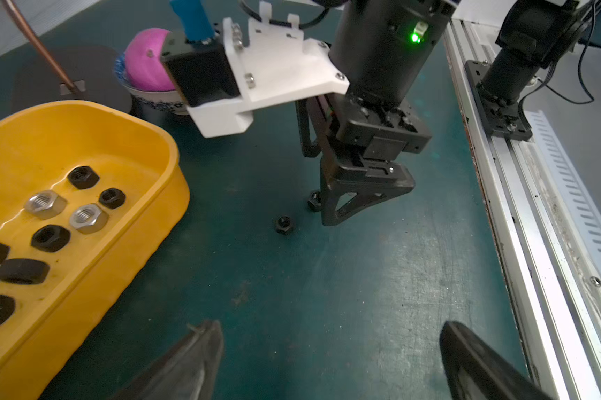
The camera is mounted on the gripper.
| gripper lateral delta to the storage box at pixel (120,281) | 167 mm left. |
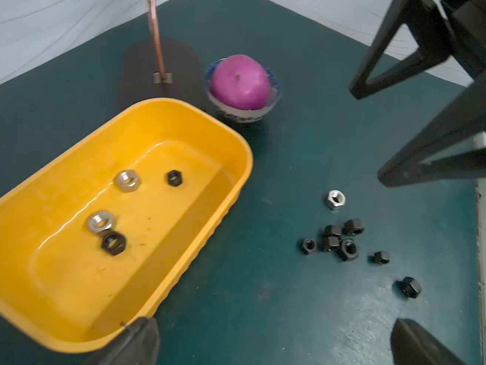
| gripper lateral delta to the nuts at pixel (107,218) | 186 mm left. |
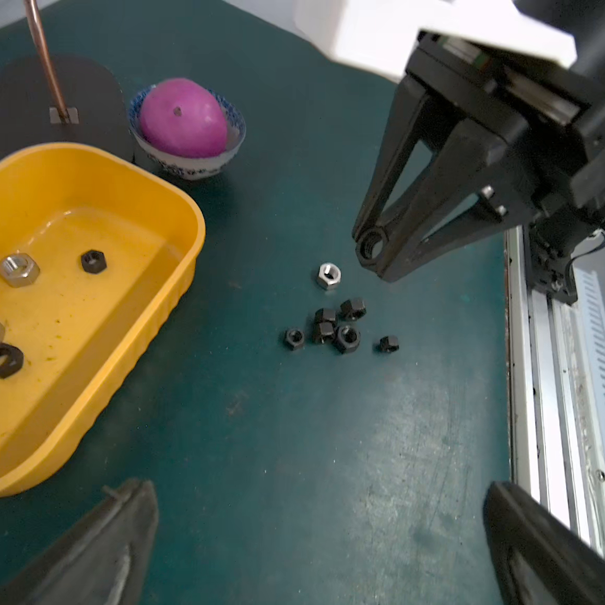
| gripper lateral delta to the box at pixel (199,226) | 99 mm left. |
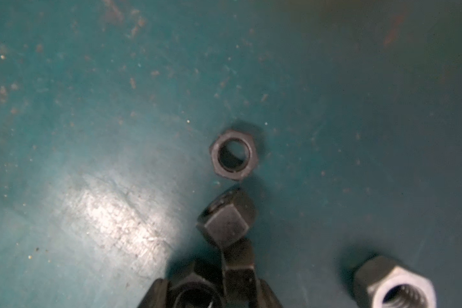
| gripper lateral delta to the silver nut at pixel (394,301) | 81 mm right. |
